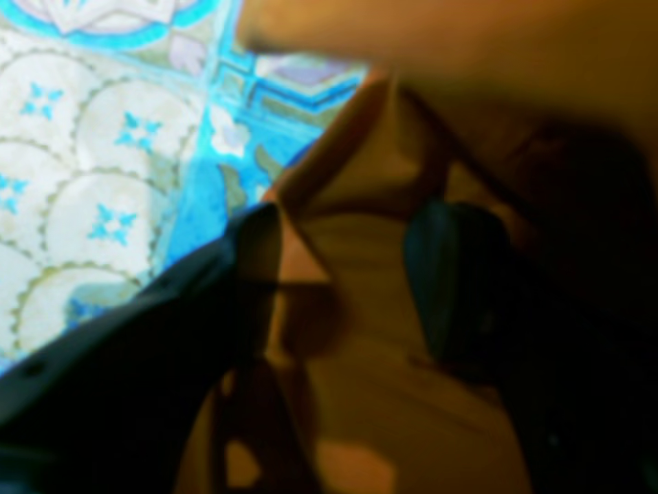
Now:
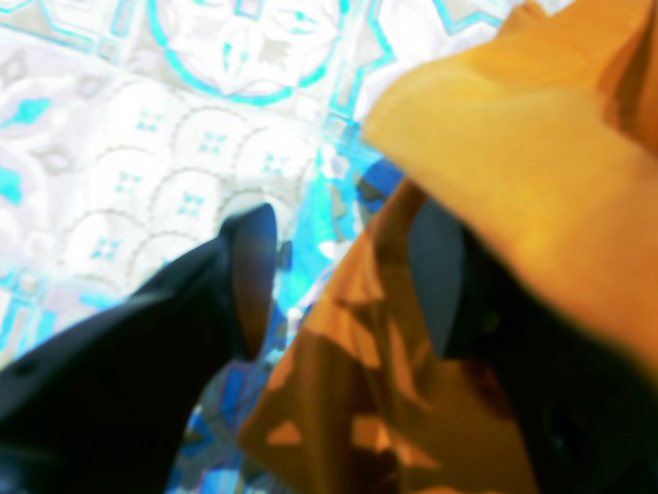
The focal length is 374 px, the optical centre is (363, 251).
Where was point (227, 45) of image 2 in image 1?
out of view
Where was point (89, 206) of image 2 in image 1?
out of view
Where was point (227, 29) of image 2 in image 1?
out of view
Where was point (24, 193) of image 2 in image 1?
out of view
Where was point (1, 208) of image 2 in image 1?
out of view
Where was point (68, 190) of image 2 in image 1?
out of view
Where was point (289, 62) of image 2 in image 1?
out of view
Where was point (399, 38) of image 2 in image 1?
out of view
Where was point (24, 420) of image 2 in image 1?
on the gripper
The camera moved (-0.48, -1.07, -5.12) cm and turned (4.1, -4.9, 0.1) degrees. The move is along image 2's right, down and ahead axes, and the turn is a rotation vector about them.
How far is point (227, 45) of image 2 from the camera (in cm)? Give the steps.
In image 1: out of view, so can't triangulate
Depth by eye ~ 14.8 cm
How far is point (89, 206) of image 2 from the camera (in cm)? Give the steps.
In image 1: out of view, so can't triangulate
Depth by eye ~ 14.4 cm
